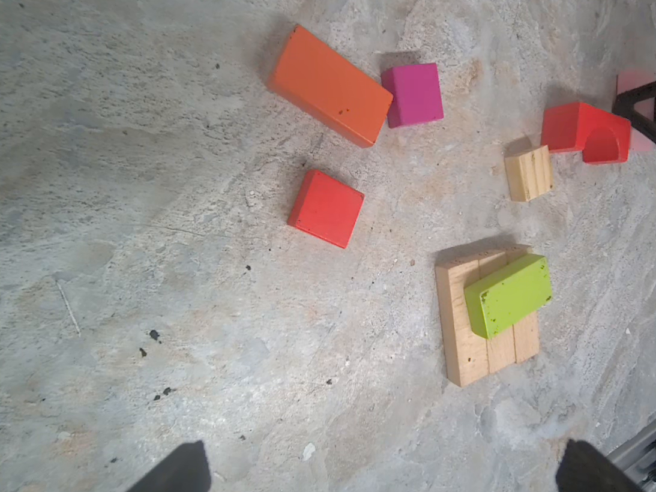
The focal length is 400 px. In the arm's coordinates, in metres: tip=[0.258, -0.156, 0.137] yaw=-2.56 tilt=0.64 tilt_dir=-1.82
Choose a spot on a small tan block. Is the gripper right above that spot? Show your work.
Small tan block: pixel (526, 167)
Going straight down, the gripper lands at: (255, 326)
Offset right in the image ≈ 0.177 m
Offset up in the image ≈ 0.084 m
Image right, in the arm's axes = (cos(yaw), sin(yaw)) = (cos(-2.56), sin(-2.56)) = (-0.836, -0.549)
Image up, in the arm's axes = (-sin(yaw), cos(yaw)) = (0.549, -0.836)
Move = offset right · image right + offset up · image up = 0.177 · (-0.836, -0.549) + 0.084 · (0.549, -0.836) = (-0.102, -0.167) m
Goal = tip + move = (0.258, -0.156) + (-0.102, -0.167) = (0.156, -0.323) m
Length of the move = √((-0.102)² + (-0.167)²) = 0.196 m
Lined up (within 0.02 m)? 0.196 ≥ 0.02, so no
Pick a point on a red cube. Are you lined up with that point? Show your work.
Red cube: pixel (326, 210)
Going straight down, the gripper lands at: (255, 326)
Offset right in the image ≈ 0.032 m
Offset up in the image ≈ 0.057 m
Image right, in the arm's axes = (cos(yaw), sin(yaw)) = (cos(-2.56), sin(-2.56)) = (-0.836, -0.549)
Image up, in the arm's axes = (-sin(yaw), cos(yaw)) = (0.549, -0.836)
Move = offset right · image right + offset up · image up = 0.032 · (-0.836, -0.549) + 0.057 · (0.549, -0.836) = (0.005, -0.065) m
Goal = tip + move = (0.258, -0.156) + (0.005, -0.065) = (0.263, -0.221) m
Length of the move = √(0.005² + (-0.065)²) = 0.065 m
Lined up (within 0.02 m)? 0.065 ≥ 0.02, so no
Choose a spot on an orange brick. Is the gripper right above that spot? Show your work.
Orange brick: pixel (314, 77)
Going straight down, the gripper lands at: (255, 326)
Offset right in the image ≈ 0.026 m
Offset up in the image ≈ 0.117 m
Image right, in the arm's axes = (cos(yaw), sin(yaw)) = (cos(-2.56), sin(-2.56)) = (-0.836, -0.549)
Image up, in the arm's axes = (-sin(yaw), cos(yaw)) = (0.549, -0.836)
Move = offset right · image right + offset up · image up = 0.026 · (-0.836, -0.549) + 0.117 · (0.549, -0.836) = (0.042, -0.112) m
Goal = tip + move = (0.258, -0.156) + (0.042, -0.112) = (0.300, -0.268) m
Length of the move = √(0.042² + (-0.112)²) = 0.120 m
Lined up (within 0.02 m)? 0.120 ≥ 0.02, so no
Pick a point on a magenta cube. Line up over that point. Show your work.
Magenta cube: pixel (414, 82)
Going straight down, the gripper lands at: (255, 326)
Offset right in the image ≈ 0.083 m
Offset up in the image ≈ 0.123 m
Image right, in the arm's axes = (cos(yaw), sin(yaw)) = (cos(-2.56), sin(-2.56)) = (-0.836, -0.549)
Image up, in the arm's axes = (-sin(yaw), cos(yaw)) = (0.549, -0.836)
Move = offset right · image right + offset up · image up = 0.083 · (-0.836, -0.549) + 0.123 · (0.549, -0.836) = (-0.002, -0.148) m
Goal = tip + move = (0.258, -0.156) + (-0.002, -0.148) = (0.256, -0.304) m
Length of the move = √((-0.002)² + (-0.148)²) = 0.148 m
Already lined up (within 0.02 m)? 0.148 ≥ 0.02, so no
